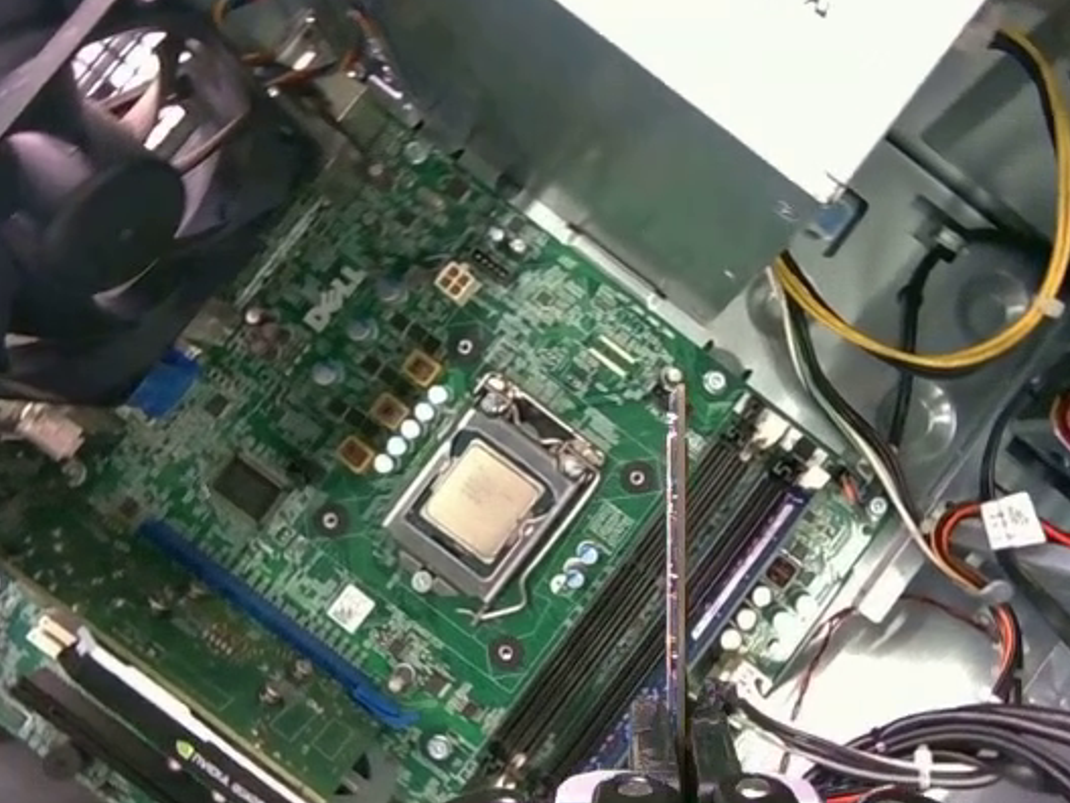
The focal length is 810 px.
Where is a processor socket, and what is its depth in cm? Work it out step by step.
Pixel: (481, 514)
Edges: (436, 577), (552, 415)
Size in pixels = √((552 - 436)² + (577 - 415)²) = 199 px
Physical size ≈ 6.7 cm
Depth = focal length × physical size / size in pixels = 810 × 6.7 / 199 = 27.3 cm
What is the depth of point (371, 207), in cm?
28.0
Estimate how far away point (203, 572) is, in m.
0.260
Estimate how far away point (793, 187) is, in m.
0.145
